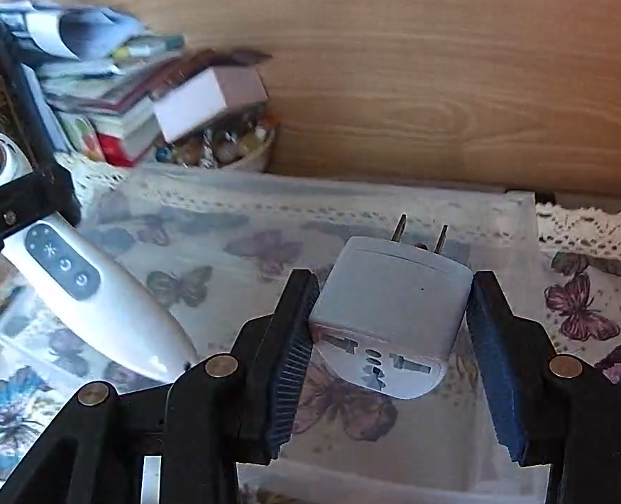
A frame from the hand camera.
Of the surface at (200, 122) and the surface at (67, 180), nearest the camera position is the surface at (67, 180).
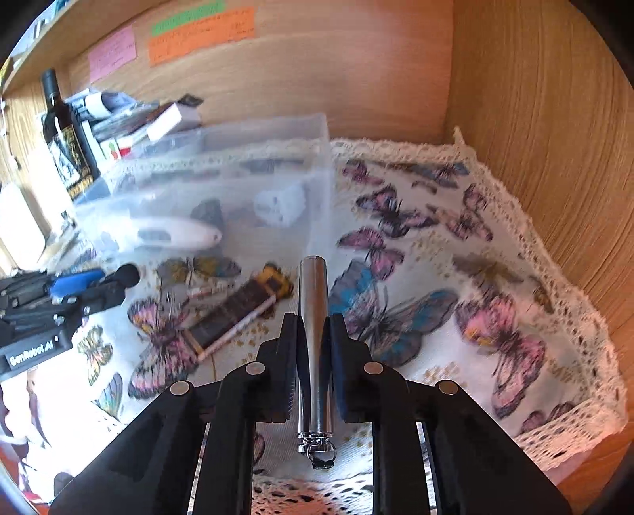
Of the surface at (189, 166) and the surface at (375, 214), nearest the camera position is the surface at (375, 214).
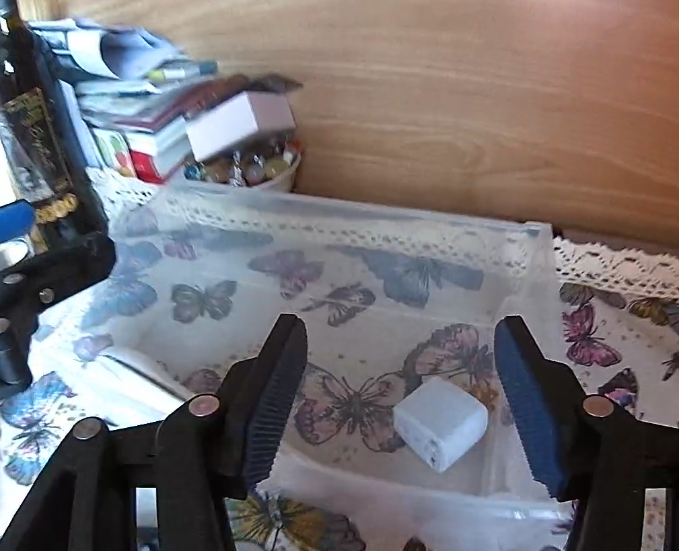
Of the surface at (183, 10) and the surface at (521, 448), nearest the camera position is the surface at (521, 448).
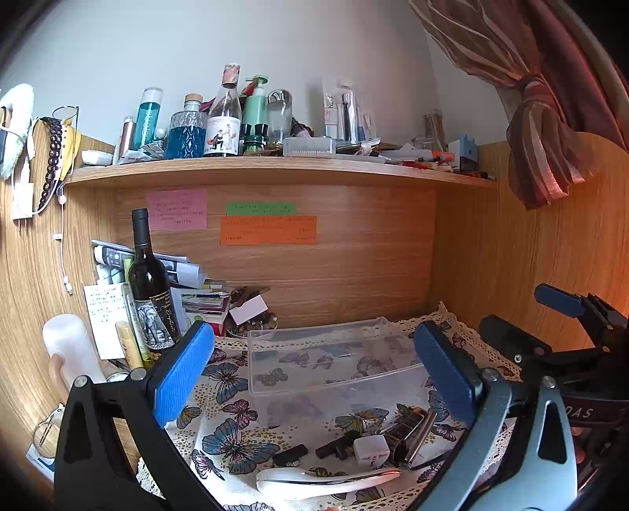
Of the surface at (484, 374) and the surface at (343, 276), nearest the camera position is the surface at (484, 374).
